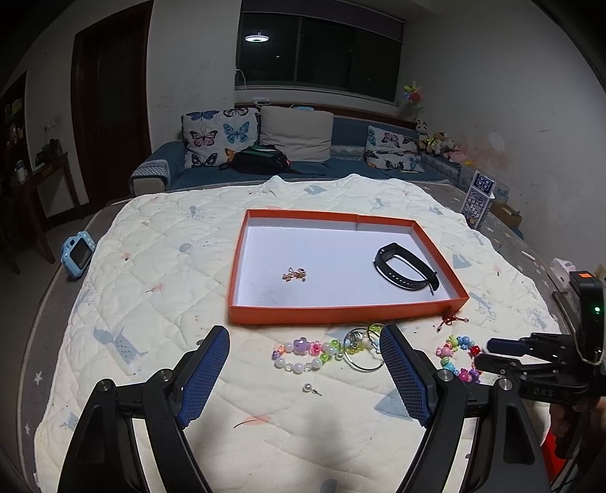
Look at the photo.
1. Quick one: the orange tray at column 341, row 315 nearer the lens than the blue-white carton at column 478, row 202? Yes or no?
Yes.
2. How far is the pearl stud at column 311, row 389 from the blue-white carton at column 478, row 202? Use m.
0.551 m.
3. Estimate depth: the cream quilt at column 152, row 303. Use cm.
23.7 cm.
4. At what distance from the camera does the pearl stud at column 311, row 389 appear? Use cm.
18.7 cm.
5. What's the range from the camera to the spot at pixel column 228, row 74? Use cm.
140.1 cm.
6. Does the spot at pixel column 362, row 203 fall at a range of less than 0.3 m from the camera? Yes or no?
No.
